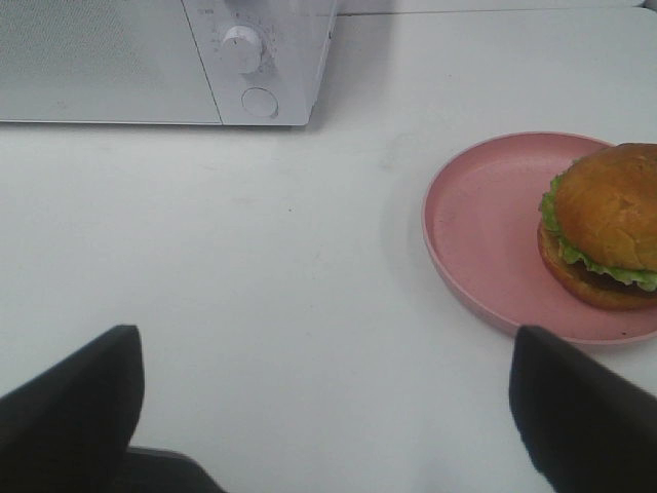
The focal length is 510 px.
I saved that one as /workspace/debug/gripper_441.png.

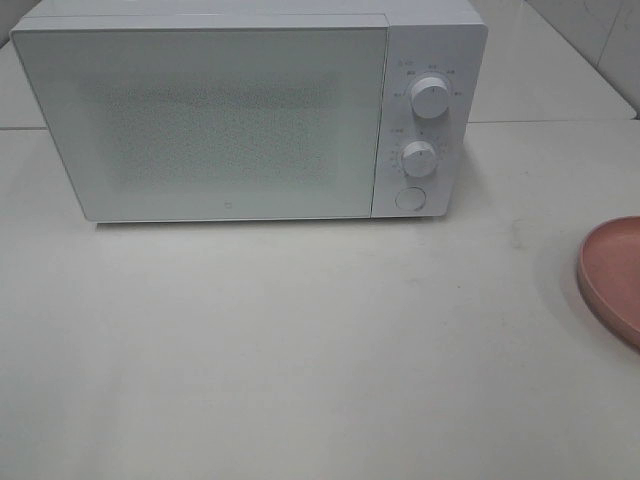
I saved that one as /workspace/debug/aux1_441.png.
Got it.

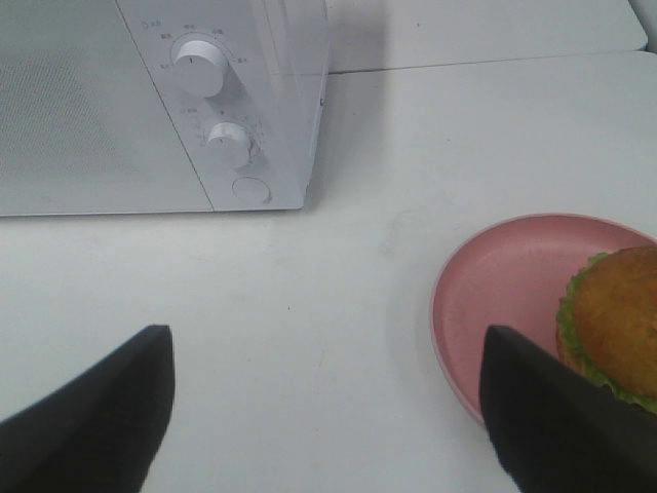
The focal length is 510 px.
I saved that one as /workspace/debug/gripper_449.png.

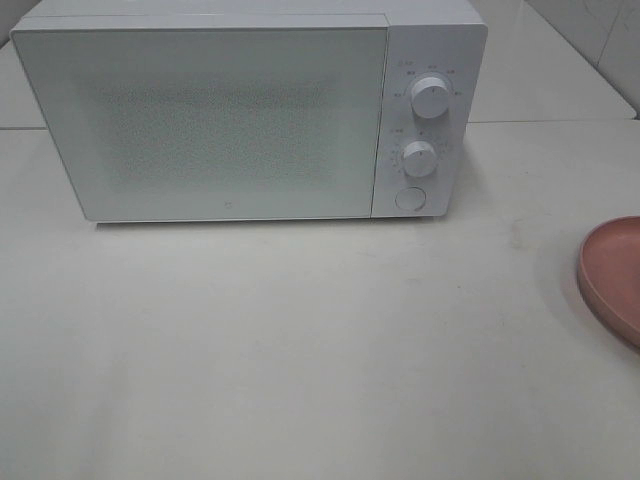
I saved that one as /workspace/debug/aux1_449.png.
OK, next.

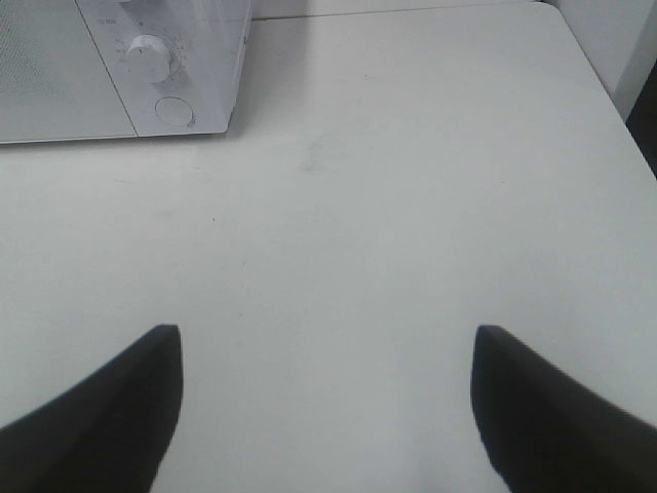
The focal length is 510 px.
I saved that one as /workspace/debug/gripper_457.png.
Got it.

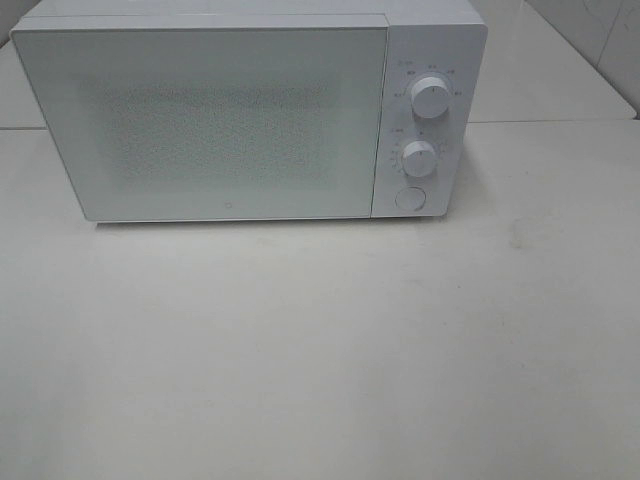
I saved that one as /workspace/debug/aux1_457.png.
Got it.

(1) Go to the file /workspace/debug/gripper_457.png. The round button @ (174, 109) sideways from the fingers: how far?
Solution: Left: 5.5 inches.
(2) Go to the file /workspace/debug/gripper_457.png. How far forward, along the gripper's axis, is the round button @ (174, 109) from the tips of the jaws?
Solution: 16.0 inches.
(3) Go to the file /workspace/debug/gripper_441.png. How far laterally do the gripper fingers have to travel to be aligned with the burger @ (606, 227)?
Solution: Right: 7.0 inches.
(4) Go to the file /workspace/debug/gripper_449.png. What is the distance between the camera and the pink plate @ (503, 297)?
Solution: 16.4 inches.
